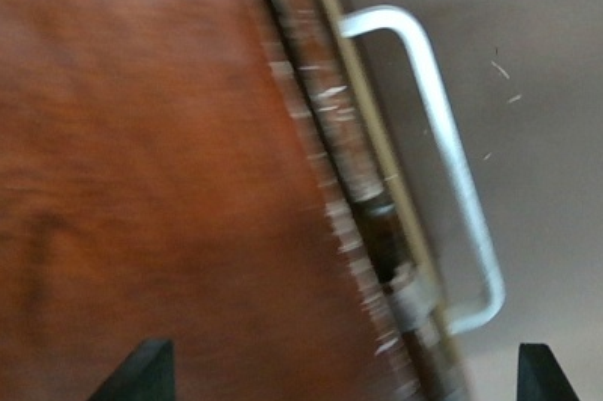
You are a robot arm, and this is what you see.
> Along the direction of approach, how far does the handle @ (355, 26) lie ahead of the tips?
12.0 cm or so.
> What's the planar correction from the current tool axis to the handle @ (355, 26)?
Shift 0.4 cm to the left and 10.3 cm up.
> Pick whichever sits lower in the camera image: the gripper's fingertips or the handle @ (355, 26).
In the camera image, the gripper's fingertips appear lower than the handle @ (355, 26).
